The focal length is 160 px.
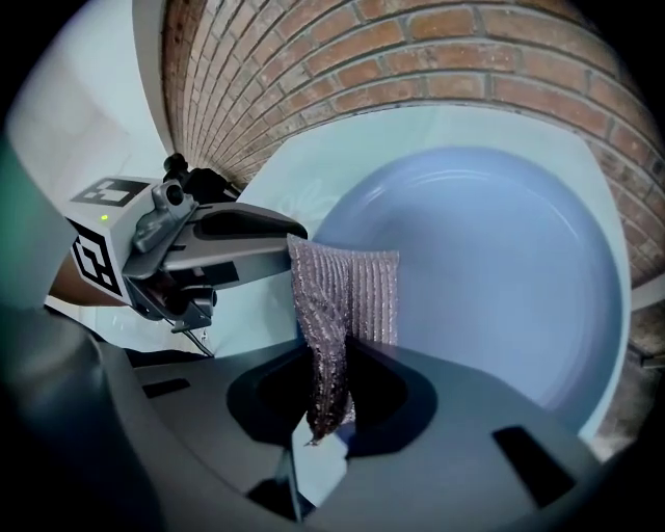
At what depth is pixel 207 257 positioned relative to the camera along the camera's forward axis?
0.083 meters

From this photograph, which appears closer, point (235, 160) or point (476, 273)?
point (476, 273)

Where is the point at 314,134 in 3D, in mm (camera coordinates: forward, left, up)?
(372, 56, 363)

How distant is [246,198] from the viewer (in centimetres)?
40.1

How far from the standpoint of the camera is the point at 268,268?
10.7 cm

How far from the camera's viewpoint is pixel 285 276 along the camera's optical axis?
19.0 cm

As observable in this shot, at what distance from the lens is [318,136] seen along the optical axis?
0.347m

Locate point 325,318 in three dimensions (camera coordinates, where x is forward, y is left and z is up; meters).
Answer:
(0.094, 0.005, -0.034)

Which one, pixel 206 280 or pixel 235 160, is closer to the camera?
pixel 206 280

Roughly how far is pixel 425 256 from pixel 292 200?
0.752 feet

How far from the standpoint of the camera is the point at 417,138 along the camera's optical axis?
0.175 meters

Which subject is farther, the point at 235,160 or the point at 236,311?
the point at 235,160

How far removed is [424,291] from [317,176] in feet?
0.803

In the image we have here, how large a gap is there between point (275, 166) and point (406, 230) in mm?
430

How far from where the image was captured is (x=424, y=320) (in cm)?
9.6

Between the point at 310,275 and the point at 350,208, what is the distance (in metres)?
0.076

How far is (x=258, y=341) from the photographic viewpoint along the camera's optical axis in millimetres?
171
